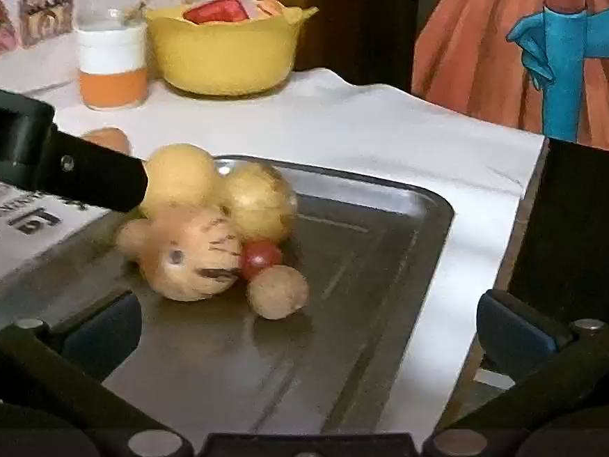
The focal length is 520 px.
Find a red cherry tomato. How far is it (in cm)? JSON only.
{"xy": [258, 255], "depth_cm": 26.5}
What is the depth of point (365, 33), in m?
0.892
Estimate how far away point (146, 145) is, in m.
0.464
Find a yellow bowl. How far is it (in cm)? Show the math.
Location: (219, 57)
Opposite edges: (154, 50), (295, 52)
Span in the image = √((295 − 154)² + (52 − 50)²) = 141 px
True span ≈ 16.5 cm
Distance = focal length × true span ÷ span in the image = 520 × 16.5 ÷ 141 = 60.9 cm
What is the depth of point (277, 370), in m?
0.216
